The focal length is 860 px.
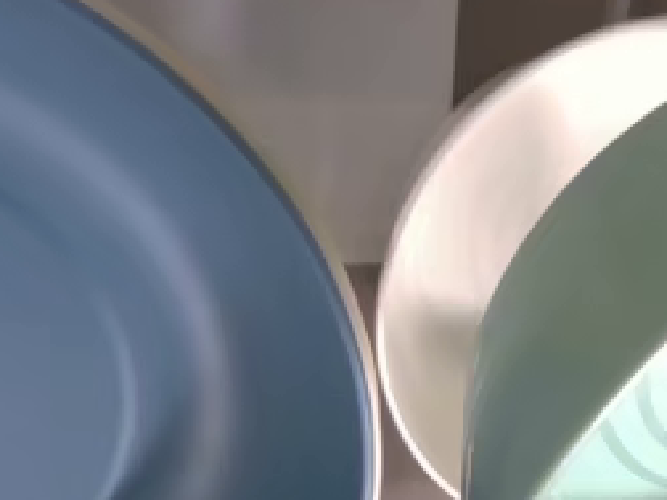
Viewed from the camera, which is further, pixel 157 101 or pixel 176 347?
pixel 176 347

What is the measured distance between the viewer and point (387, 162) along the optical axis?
0.21 meters

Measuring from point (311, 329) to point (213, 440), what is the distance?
48mm

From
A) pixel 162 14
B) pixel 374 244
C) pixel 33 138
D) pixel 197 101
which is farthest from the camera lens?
pixel 374 244

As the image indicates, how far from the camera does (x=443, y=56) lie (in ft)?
0.67

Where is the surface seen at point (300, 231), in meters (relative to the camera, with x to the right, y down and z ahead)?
(-0.005, -0.003, 0.152)

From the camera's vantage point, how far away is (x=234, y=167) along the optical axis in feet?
0.50

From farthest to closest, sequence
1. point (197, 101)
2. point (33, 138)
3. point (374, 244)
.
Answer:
point (374, 244) > point (33, 138) > point (197, 101)

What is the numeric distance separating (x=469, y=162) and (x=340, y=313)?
0.185 feet

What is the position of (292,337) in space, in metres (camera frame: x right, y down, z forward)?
(-0.007, 0.017, 0.171)

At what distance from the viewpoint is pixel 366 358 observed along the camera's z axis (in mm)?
163

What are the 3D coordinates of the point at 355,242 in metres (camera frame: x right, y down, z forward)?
(0.006, -0.002, 0.216)

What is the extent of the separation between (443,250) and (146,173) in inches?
2.64

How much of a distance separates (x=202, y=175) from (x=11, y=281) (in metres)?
0.06

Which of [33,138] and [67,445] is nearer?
[33,138]

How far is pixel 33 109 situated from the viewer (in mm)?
166

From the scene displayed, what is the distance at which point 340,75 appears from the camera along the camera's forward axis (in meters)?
0.20

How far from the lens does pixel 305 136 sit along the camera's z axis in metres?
0.21

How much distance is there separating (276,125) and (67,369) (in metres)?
0.07

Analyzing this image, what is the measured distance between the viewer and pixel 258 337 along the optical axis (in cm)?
18.0

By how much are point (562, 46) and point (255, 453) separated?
0.12 meters

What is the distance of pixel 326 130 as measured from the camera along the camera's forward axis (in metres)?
0.21

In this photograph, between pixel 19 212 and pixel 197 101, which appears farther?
pixel 19 212
